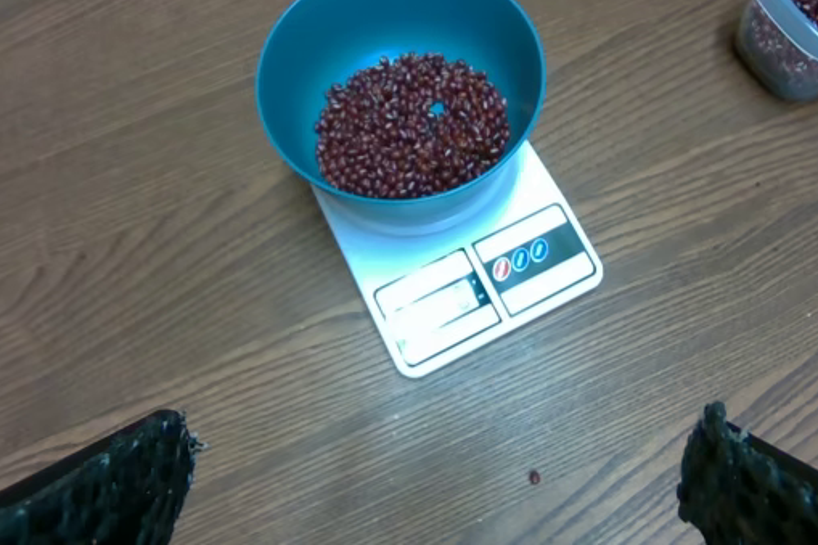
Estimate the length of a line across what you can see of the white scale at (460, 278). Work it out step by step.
True span ≈ 15.2 cm
Opposite edges: (358, 287), (557, 188)
Apparent span = √((557 - 358)² + (287 - 188)²) = 222 px
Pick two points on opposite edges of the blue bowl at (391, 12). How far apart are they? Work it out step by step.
True span ≈ 16.5 cm
Opposite edges: (295, 3), (508, 161)
Apparent span = √((508 - 295)² + (161 - 3)²) = 265 px
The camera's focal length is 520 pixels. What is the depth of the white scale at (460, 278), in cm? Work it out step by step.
Depth = focal length · true span / apparent span = 520 · 15.2 / 222 = 35.6 cm
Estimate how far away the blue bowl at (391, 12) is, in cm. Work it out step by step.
Depth = focal length · true span / apparent span = 520 · 16.5 / 265 = 32.4 cm
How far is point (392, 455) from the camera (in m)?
0.331
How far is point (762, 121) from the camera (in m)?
0.403
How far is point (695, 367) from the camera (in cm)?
34.4
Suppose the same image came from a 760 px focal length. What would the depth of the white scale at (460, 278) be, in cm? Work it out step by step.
Depth = focal length · true span / apparent span = 760 · 15.2 / 222 = 52.0 cm
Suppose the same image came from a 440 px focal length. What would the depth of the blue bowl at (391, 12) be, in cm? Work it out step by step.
Depth = focal length · true span / apparent span = 440 · 16.5 / 265 = 27.4 cm
